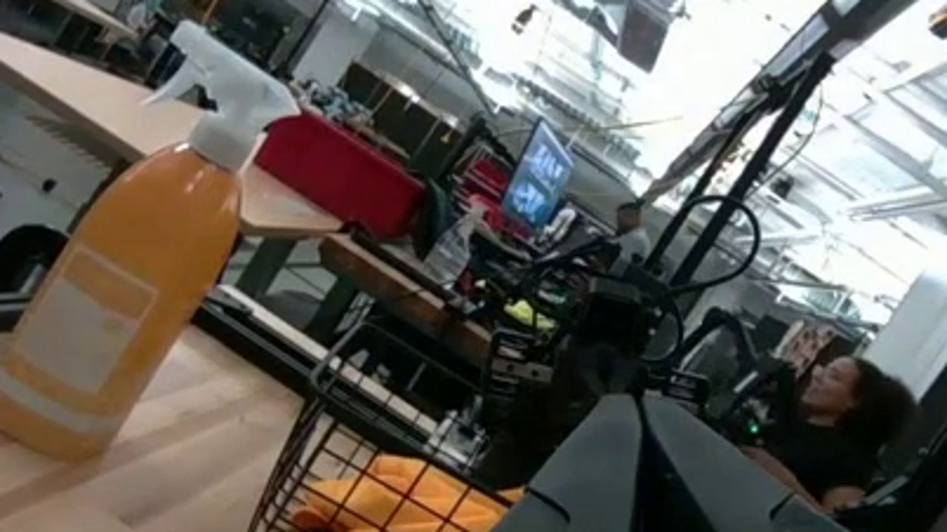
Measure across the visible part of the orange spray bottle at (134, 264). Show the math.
Physical span ≈ 26.1 cm
Opposite edges: (33, 449), (247, 61)
Span in the image = √((247 - 33)² + (449 - 61)²) = 443 px
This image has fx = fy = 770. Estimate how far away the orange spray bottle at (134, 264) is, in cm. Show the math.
Depth = focal length · physical span / span in the image = 770 · 26.1 / 443 = 45.4 cm
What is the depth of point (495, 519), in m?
0.560
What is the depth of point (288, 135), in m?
2.285
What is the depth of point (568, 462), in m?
0.081
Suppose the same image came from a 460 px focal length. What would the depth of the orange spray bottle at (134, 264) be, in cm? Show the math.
Depth = focal length · physical span / span in the image = 460 · 26.1 / 443 = 27.1 cm
